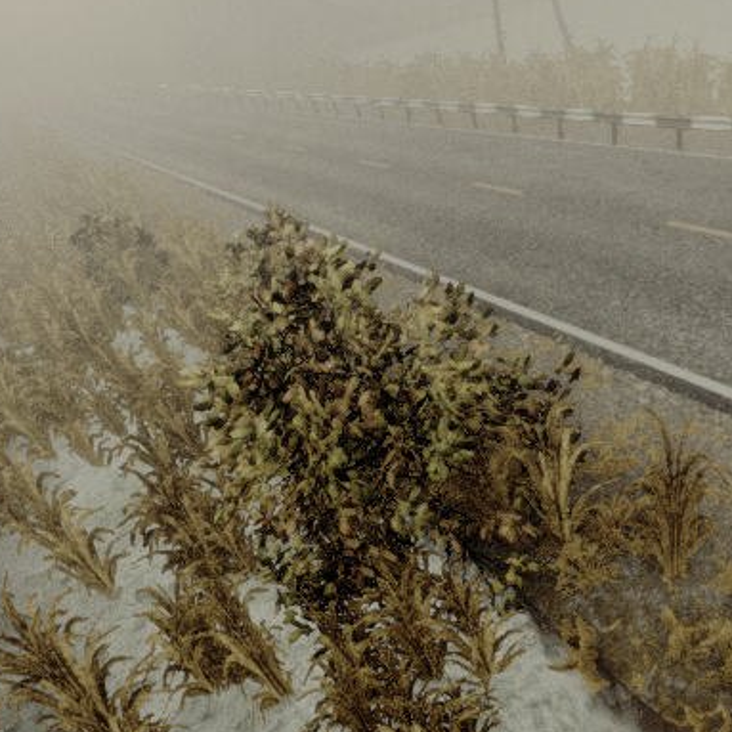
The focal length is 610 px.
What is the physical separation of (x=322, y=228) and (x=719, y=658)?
13.8 m

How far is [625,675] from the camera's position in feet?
16.9

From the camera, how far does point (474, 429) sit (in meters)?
5.07

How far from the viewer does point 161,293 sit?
1359 cm

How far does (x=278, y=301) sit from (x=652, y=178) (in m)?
11.4

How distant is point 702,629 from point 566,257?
305 inches

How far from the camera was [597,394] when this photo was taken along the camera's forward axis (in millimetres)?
8157

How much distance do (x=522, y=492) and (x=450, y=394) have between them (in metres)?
1.80

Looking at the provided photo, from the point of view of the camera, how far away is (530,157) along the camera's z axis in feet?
54.1

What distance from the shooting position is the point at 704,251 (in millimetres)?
9890

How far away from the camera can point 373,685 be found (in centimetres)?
519

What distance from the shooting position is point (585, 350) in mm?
8954

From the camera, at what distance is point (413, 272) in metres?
12.8

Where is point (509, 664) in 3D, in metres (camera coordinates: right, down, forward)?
(1.37, 2.85, 5.53)

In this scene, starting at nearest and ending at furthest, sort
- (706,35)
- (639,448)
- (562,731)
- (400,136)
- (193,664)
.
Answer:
(562,731)
(193,664)
(639,448)
(400,136)
(706,35)

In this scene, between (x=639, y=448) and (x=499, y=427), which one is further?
(x=639, y=448)

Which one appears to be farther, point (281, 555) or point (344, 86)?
point (344, 86)

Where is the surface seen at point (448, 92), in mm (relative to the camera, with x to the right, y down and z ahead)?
(3374, -10647, 24438)

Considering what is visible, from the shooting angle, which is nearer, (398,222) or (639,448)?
(639,448)

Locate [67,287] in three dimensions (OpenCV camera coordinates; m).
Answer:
(-6.22, -1.62, 14.41)

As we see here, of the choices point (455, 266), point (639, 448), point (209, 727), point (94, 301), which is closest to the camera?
point (209, 727)
